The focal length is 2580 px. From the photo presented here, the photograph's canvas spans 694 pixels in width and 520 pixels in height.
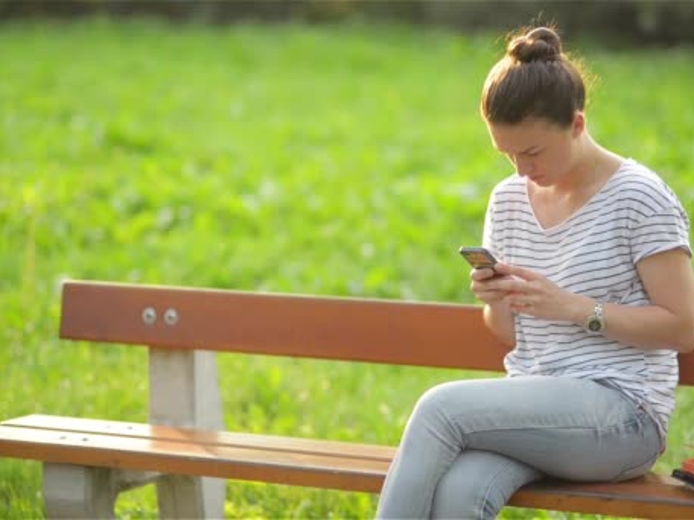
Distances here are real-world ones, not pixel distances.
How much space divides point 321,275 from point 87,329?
17.9 ft

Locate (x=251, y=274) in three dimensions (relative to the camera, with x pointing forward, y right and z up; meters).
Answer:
(14.07, -0.52, -0.08)

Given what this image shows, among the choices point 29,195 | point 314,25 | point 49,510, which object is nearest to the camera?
point 49,510

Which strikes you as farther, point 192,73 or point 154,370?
point 192,73

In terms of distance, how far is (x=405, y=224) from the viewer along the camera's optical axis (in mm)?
14786

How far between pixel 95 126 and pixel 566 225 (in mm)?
12528

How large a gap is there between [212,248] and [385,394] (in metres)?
3.88

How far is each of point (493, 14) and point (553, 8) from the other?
41.6 inches

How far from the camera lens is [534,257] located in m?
6.75

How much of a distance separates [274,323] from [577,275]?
5.61ft

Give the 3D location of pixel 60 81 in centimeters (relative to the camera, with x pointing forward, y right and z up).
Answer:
(2159, -240, 149)

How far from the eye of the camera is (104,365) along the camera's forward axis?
1149cm

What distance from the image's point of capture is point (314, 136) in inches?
732

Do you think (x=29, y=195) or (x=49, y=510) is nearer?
(x=49, y=510)

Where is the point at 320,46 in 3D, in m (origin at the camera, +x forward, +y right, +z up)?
(24.52, -0.25, 2.03)

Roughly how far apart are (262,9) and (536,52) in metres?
22.6

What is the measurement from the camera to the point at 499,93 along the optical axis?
6.27 meters

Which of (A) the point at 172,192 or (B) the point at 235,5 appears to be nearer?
(A) the point at 172,192

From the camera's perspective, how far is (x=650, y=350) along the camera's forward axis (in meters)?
6.50

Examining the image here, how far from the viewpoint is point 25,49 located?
2433cm

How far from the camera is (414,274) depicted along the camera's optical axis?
13.7 metres

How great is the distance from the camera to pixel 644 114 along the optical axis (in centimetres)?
1831

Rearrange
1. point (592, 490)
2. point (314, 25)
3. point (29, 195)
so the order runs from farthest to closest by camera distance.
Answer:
point (314, 25), point (29, 195), point (592, 490)
